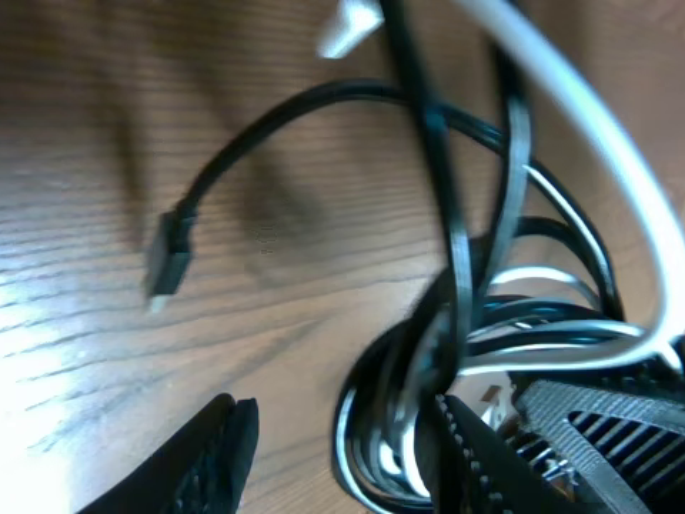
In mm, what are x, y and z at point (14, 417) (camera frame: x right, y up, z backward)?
(-104, -51, -144)

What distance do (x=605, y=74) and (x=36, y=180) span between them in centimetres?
40.1

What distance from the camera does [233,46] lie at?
6.11 inches

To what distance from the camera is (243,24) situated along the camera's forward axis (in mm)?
155

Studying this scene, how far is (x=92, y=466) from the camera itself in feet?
0.551

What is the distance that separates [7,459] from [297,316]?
4.64 inches

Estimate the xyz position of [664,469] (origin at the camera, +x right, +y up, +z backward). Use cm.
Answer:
(9.0, -5.9, -12.8)

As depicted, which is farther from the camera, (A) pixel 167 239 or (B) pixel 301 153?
(B) pixel 301 153

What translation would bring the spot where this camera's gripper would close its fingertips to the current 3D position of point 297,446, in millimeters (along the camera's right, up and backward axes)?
(-22, -68, -153)

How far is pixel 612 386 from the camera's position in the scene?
123 mm

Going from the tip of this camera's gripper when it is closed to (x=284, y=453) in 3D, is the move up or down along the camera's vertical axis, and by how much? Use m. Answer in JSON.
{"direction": "down", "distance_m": 0.069}

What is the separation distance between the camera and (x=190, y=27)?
14.4 cm

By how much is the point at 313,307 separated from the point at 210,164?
0.090 meters

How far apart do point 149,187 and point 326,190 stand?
3.06 inches

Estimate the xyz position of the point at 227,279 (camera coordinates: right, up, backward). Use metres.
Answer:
(-0.045, -0.009, -0.183)

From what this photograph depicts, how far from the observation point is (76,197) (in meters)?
0.137

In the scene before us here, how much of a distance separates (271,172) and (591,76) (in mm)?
296

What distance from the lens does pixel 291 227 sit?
0.197m

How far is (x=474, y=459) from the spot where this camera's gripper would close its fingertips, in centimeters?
3.4

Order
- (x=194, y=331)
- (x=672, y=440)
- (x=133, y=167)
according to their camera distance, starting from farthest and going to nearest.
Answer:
(x=194, y=331) > (x=133, y=167) > (x=672, y=440)

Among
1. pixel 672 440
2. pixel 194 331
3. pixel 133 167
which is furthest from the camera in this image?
pixel 194 331

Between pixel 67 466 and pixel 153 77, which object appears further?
pixel 67 466

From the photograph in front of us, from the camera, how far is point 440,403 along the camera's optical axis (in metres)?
0.090

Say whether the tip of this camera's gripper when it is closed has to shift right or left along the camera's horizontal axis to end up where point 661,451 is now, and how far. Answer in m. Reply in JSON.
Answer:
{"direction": "right", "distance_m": 0.089}

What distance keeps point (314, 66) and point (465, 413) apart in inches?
5.71

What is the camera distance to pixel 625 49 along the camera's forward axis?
1.251 feet

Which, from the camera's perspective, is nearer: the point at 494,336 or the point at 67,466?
the point at 494,336
